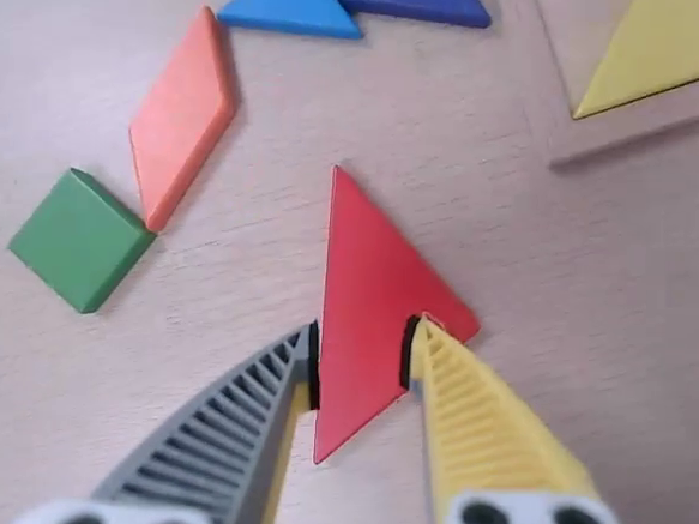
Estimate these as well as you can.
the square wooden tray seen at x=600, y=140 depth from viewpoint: 6.4 inches
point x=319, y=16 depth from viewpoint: 6.8 inches
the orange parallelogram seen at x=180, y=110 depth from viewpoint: 6.9 inches
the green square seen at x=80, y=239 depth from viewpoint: 7.0 inches
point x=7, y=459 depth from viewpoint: 7.4 inches
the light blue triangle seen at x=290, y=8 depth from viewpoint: 6.9 inches
